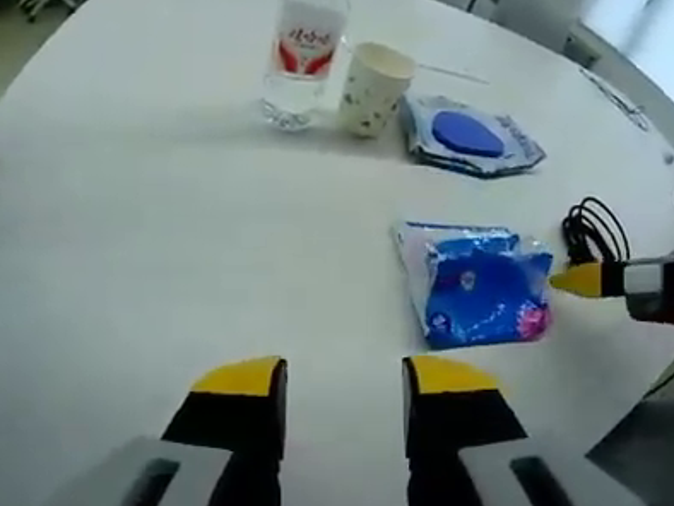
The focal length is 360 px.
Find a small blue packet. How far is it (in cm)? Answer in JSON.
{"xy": [478, 277], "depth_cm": 25.5}
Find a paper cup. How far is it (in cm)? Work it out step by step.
Pixel: (378, 77)
Endpoints: (346, 82), (400, 100)
Apparent size = sqrt((400 - 346)^2 + (100 - 82)^2) = 57 px
Real size: about 5.3 cm
Distance from the camera = focal length * real size / apparent size = 360 * 5.3 / 57 = 33.5 cm
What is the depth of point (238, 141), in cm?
30.8
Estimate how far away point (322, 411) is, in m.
0.180
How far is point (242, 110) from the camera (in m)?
0.338
